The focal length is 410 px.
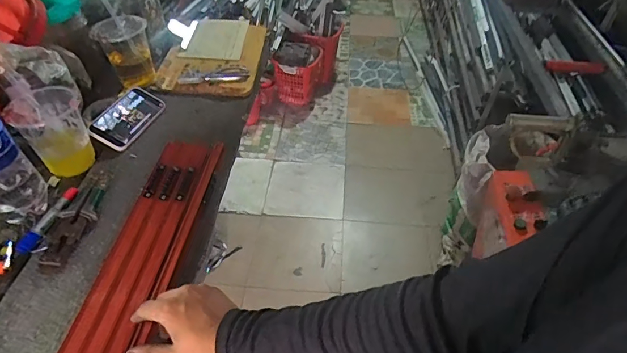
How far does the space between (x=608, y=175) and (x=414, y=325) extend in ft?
3.340

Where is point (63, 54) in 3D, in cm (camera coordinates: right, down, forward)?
(-50.7, -24.7, 83.5)

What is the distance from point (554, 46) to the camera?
1.884m

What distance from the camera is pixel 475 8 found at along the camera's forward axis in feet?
7.236

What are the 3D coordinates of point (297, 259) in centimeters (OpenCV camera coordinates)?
(-7.4, 37.9, 188.8)

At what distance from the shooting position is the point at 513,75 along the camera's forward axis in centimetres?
183.1

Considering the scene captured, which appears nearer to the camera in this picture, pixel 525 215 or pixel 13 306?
pixel 13 306

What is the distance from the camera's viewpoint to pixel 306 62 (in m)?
2.411

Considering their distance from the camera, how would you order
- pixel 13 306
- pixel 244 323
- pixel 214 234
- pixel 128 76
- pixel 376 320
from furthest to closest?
pixel 214 234 > pixel 128 76 > pixel 13 306 > pixel 244 323 > pixel 376 320

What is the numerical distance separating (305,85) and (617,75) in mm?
1597

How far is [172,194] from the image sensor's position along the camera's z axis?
721 mm

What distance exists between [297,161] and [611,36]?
1.568 m

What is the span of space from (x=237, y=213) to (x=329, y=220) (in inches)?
18.33

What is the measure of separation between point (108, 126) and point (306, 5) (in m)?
2.061

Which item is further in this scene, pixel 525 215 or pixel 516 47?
pixel 516 47

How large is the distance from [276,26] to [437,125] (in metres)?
1.185

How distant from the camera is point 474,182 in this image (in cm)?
157.5

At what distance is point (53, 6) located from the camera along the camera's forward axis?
875 millimetres

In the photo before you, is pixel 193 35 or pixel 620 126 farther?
pixel 620 126

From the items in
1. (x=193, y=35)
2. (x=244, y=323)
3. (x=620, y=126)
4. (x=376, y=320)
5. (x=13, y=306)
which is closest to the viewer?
(x=376, y=320)

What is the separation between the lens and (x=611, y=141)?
3.791 feet

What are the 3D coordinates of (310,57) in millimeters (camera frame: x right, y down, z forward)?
(-18, -697, 2411)

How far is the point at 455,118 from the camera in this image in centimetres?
256.5
